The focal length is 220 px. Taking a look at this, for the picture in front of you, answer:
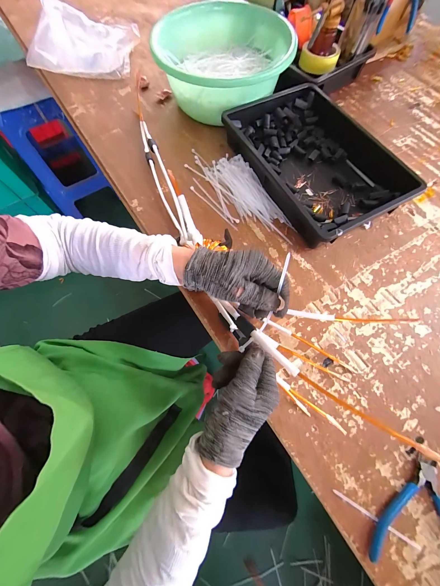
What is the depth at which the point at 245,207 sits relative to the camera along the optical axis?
0.457 metres

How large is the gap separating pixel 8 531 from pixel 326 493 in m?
0.341

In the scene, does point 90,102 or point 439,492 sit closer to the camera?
point 439,492

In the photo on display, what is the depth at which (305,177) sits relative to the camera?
1.612ft

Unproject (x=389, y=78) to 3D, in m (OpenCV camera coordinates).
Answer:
(0.476, -0.602, 0.621)

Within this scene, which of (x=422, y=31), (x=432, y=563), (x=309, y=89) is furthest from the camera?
(x=422, y=31)

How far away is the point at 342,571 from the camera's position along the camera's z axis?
2.585ft

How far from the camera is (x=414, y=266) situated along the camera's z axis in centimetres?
41.7

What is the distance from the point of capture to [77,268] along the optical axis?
331 mm

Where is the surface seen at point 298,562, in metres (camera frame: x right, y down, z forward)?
(0.282, 0.968, 0.794)

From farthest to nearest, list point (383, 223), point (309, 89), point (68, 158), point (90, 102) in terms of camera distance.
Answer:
point (68, 158), point (90, 102), point (309, 89), point (383, 223)

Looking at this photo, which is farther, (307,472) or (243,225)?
(243,225)

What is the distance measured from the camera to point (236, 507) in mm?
468

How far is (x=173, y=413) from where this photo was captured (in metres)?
0.473

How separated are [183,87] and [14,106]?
0.863 metres

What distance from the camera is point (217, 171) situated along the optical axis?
48.8 cm

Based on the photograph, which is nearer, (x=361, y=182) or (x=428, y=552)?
(x=428, y=552)

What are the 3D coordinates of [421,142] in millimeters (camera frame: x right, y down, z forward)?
(486, -363, 533)

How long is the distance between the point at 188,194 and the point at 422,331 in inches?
19.98

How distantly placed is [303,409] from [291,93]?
65.1 cm

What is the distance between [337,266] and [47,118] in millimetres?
1255

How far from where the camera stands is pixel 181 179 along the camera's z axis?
19.22 inches

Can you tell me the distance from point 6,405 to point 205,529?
245 millimetres
